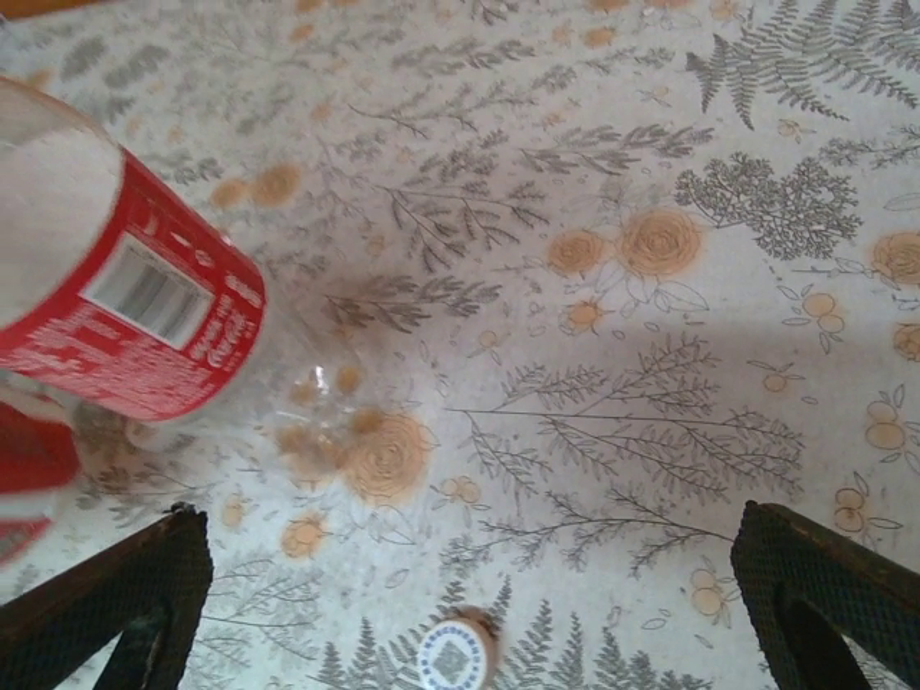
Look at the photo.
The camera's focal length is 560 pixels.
### The red label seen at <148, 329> stays where it is. Does the white cap seen at <457, 647> need to be moved left or right to reach it?
Left.

### Which direction on screen, down or up, brings the white cap seen at <457, 647> to the red label?
Up.

